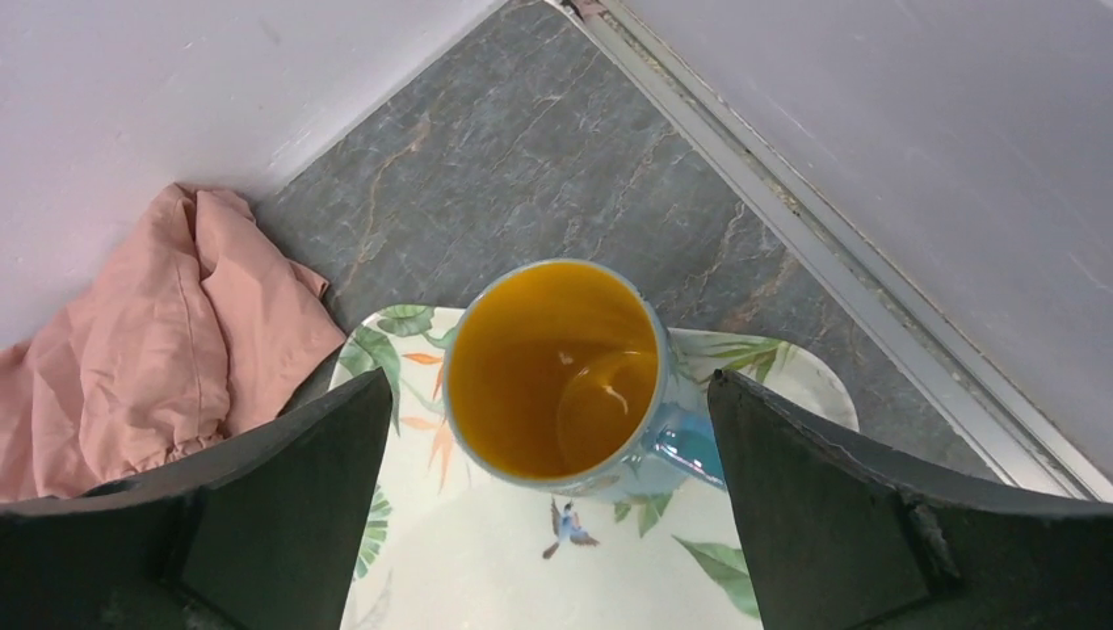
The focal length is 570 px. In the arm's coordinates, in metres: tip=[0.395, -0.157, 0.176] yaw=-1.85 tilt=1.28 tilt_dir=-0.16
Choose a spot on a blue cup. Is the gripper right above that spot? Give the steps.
Blue cup: pixel (562, 302)
Spot straight below the gripper: (670, 456)
Error right in the picture ~ -0.022 m
Error up in the picture ~ 0.053 m
Picture right, in the arm's axes = (cos(yaw), sin(yaw)) = (cos(-1.85), sin(-1.85)) = (-0.276, -0.961)
Picture up, in the arm's axes = (-sin(yaw), cos(yaw)) = (0.961, -0.276)
Move = error right * picture right + error up * picture up = -0.022 * (-0.276, -0.961) + 0.053 * (0.961, -0.276) = (0.057, 0.007) m
Target = tip + move = (0.395, -0.157) + (0.057, 0.007) = (0.452, -0.150) m
Length of the move = sqrt(0.057**2 + 0.007**2) = 0.057 m
Lined up (within 0.02 m)? 0.057 >= 0.02, so no
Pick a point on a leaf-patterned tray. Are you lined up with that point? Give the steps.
Leaf-patterned tray: pixel (453, 571)
Spot straight below the gripper: (670, 456)
Error right in the picture ~ -0.122 m
Error up in the picture ~ -0.056 m
Picture right, in the arm's axes = (cos(yaw), sin(yaw)) = (cos(-1.85), sin(-1.85)) = (-0.276, -0.961)
Picture up, in the arm's axes = (-sin(yaw), cos(yaw)) = (0.961, -0.276)
Move = error right * picture right + error up * picture up = -0.122 * (-0.276, -0.961) + (-0.056) * (0.961, -0.276) = (-0.020, 0.133) m
Target = tip + move = (0.395, -0.157) + (-0.020, 0.133) = (0.375, -0.024) m
Length of the move = sqrt((-0.020)**2 + 0.133**2) = 0.134 m
Lined up (within 0.02 m)? 0.134 >= 0.02, so no
